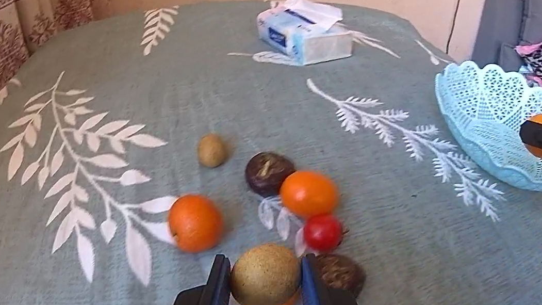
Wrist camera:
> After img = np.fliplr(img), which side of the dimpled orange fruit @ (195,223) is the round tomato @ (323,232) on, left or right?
Left.
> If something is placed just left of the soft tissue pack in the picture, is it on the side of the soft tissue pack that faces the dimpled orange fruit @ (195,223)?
Yes.
